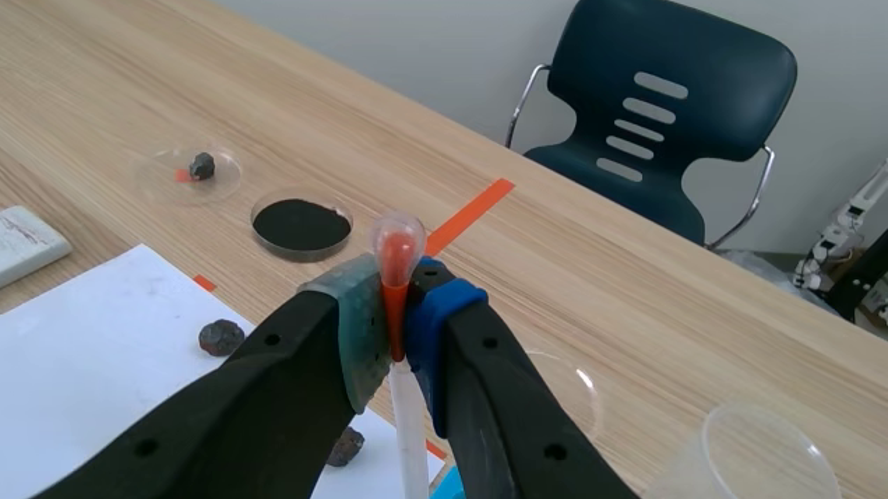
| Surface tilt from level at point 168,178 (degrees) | 0° |
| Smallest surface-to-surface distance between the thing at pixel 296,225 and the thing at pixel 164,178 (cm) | 3.0 centimetres |
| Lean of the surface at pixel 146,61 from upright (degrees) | 90° |
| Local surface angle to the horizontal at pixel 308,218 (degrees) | 1° |
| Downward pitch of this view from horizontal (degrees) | 41° |
